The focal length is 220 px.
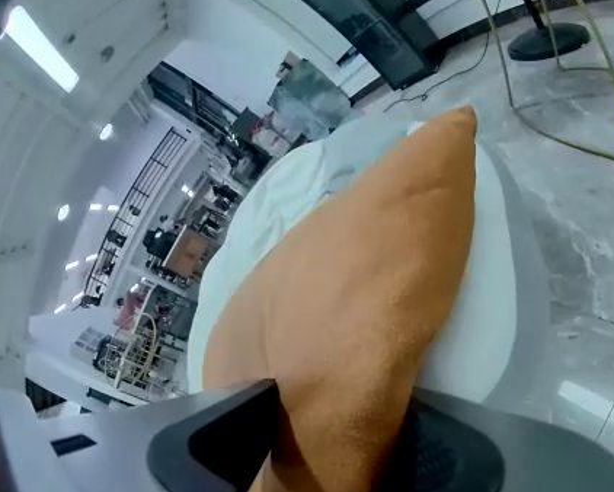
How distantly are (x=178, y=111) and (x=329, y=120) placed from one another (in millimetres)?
6927

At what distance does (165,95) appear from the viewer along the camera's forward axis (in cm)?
582.2

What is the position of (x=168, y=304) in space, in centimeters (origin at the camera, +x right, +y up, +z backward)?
(-209.4, -82.5, -296.9)

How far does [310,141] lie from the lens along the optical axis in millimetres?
2845

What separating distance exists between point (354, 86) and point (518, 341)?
9.401 feet

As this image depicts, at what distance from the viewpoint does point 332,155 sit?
1.847 ft

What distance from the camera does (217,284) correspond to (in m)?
0.714

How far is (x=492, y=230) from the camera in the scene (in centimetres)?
18.8

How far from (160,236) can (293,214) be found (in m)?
3.835

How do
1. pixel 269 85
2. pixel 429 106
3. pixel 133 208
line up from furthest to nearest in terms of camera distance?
pixel 133 208
pixel 269 85
pixel 429 106

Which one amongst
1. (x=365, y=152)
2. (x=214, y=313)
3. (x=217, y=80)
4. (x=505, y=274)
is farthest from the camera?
(x=217, y=80)

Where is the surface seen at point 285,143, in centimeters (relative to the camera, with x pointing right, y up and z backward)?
(-31.9, 150.2, -314.7)

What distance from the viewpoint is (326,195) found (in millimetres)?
583

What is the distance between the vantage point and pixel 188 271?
271.4 cm

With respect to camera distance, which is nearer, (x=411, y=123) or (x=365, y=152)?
(x=411, y=123)

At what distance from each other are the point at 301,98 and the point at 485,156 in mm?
2495

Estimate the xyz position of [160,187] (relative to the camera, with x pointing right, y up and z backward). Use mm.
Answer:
(-5350, 2258, -7423)

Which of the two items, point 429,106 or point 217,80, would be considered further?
point 217,80

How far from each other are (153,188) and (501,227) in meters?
9.504

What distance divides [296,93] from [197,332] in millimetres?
2459

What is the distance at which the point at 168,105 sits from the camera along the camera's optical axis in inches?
252.82

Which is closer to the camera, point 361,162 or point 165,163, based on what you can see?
point 361,162

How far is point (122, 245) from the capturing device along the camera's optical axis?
719.9cm
